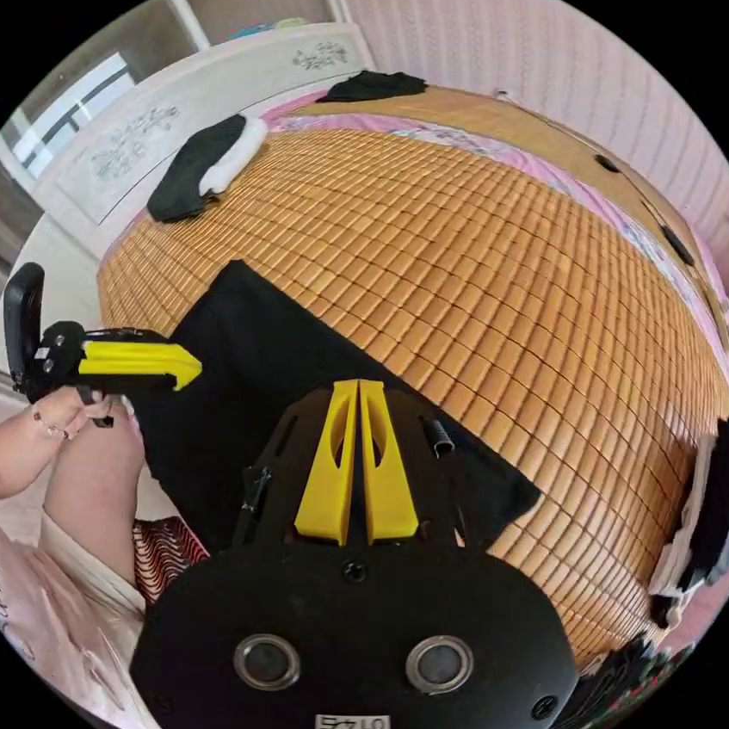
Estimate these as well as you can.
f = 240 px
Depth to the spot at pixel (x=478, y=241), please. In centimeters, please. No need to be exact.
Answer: approx. 26 cm
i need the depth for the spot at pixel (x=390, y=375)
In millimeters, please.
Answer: approx. 212 mm
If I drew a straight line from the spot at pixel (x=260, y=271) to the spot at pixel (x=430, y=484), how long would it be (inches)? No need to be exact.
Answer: approx. 12 in
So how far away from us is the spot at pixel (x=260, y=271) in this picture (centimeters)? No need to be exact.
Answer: approx. 29 cm
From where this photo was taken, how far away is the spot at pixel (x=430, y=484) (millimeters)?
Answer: approx. 66 mm
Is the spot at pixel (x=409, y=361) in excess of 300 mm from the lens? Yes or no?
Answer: no
